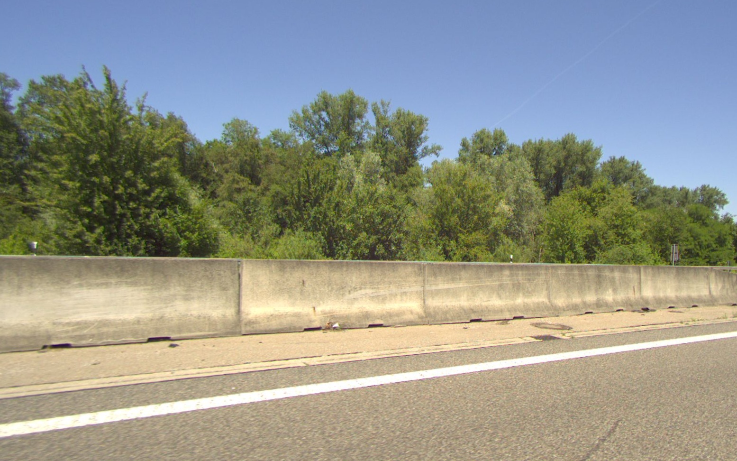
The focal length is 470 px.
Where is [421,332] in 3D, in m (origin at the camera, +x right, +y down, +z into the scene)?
(0.93, 1.72, 8.06)

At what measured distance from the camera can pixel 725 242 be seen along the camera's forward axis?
62643 millimetres

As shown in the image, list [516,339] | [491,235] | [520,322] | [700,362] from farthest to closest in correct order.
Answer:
[491,235] > [520,322] > [516,339] > [700,362]

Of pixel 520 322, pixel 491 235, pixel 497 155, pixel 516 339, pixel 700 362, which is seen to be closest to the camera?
pixel 700 362

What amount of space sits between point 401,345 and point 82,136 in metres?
23.4

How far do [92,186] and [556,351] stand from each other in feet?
84.1

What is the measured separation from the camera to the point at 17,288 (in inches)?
252

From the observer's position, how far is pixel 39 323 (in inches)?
254

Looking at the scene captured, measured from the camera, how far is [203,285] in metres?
7.40

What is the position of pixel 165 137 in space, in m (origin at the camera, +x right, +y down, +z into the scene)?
(-11.03, -4.83, 26.77)

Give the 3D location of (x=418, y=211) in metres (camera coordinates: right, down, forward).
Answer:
(5.39, -1.90, 49.85)

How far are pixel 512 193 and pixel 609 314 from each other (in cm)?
3817

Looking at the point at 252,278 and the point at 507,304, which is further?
the point at 507,304

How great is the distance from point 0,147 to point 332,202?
50.9 metres

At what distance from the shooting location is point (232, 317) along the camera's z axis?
745 cm

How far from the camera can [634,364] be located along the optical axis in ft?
19.5

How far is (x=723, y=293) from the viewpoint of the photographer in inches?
554

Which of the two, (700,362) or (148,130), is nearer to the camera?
(700,362)

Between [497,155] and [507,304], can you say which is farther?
[497,155]

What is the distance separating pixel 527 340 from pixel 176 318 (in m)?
5.48

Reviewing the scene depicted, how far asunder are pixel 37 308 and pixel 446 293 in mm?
6651

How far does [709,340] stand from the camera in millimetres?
7590

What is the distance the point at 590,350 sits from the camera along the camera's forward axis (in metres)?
6.70
